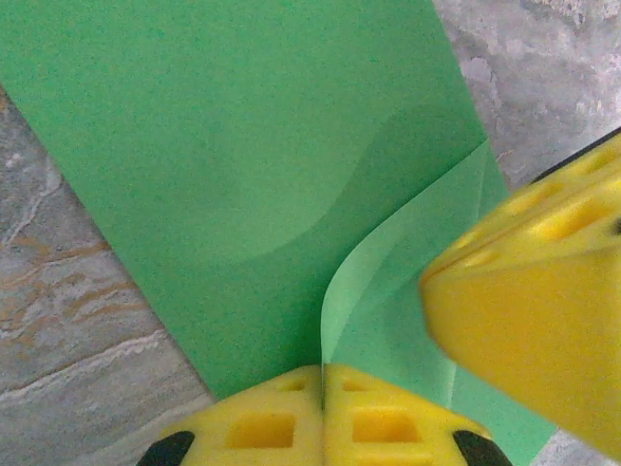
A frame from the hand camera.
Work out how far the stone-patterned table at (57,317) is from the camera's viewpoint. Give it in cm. 7.2 cm
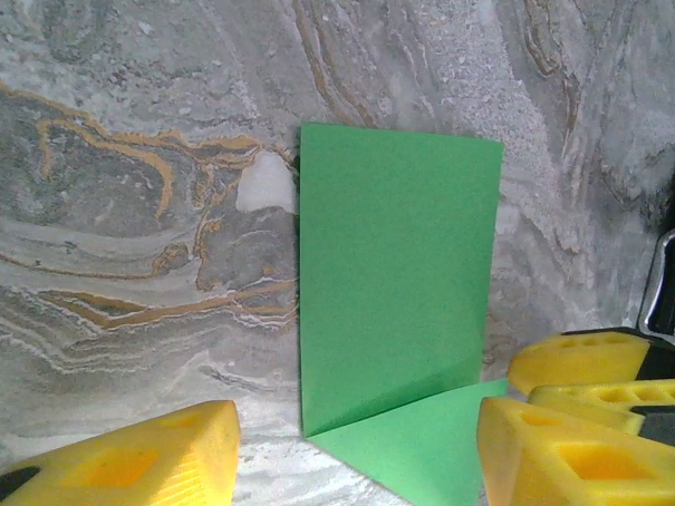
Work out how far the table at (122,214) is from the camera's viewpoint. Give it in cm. 10.2 cm
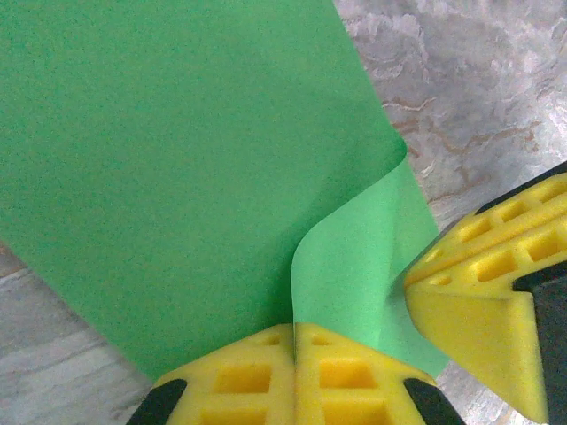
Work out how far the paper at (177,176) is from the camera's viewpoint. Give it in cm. 8.0 cm
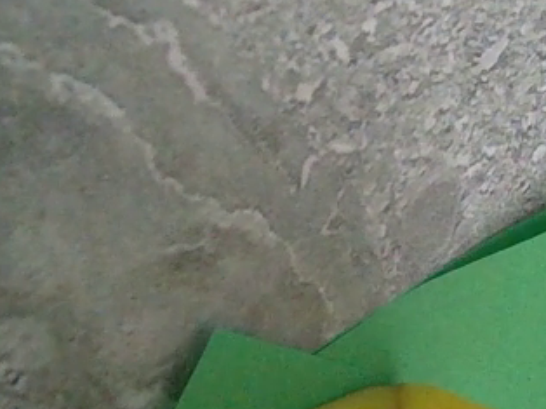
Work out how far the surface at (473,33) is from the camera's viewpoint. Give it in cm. 8.1 cm
